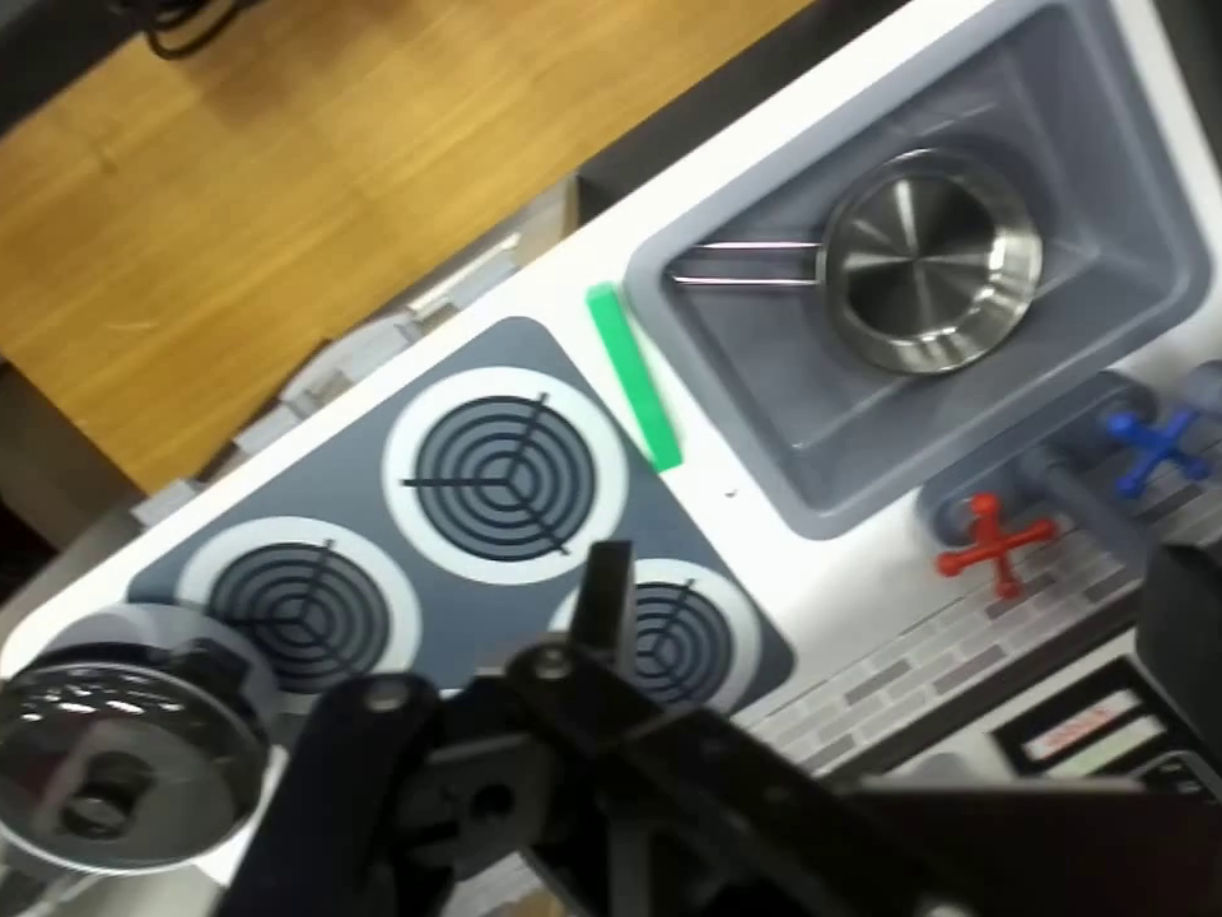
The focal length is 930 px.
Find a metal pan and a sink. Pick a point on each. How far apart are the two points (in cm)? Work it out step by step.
Metal pan: pixel (924, 263), depth: about 50.6 cm
Sink: pixel (782, 419), depth: about 53.3 cm
Difference across the image: about 11.3 cm
Depth difference = 53.3 - 50.6 = 2.7 cm
Total distance = sqrt(difference across the image^2 + depth difference^2) = sqrt(11.3^2 + 2.7^2) = 11.6 cm
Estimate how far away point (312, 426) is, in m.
0.437
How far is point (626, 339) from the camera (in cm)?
43.2
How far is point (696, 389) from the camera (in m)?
0.455
